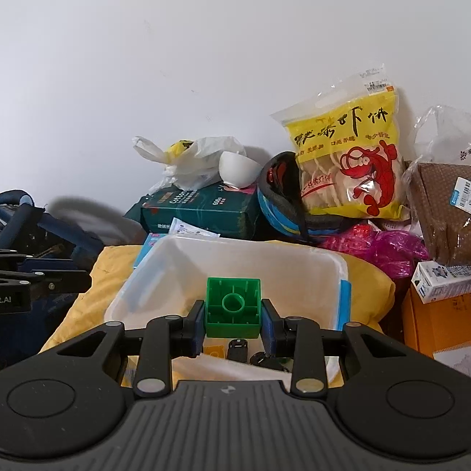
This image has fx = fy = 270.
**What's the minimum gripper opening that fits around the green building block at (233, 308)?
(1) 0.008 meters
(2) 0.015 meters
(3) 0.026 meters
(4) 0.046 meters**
(3)

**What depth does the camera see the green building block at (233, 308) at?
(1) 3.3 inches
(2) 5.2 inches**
(2)

